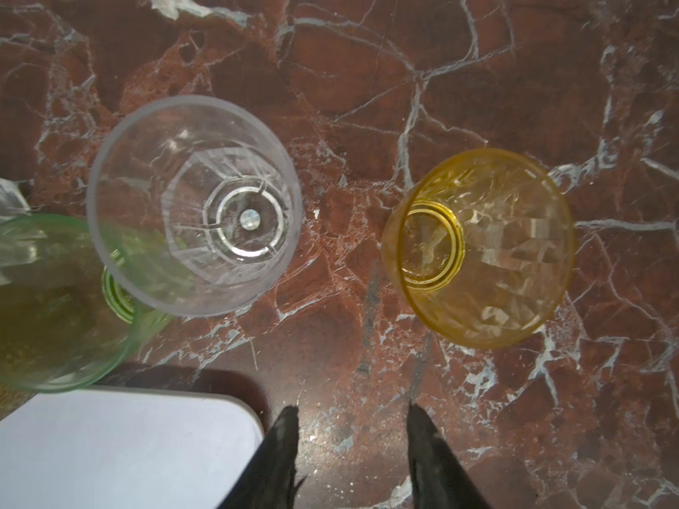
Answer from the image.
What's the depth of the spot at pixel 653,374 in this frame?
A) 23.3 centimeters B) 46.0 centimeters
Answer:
A
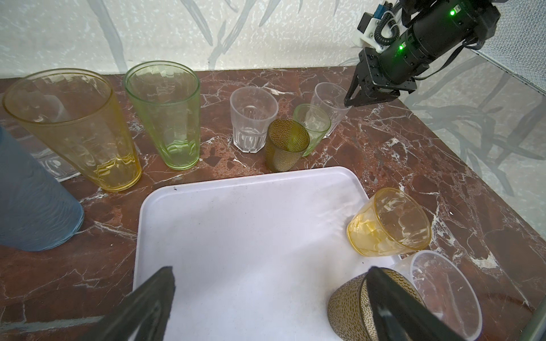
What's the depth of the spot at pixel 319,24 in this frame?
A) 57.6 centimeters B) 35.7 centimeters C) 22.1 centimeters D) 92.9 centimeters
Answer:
A
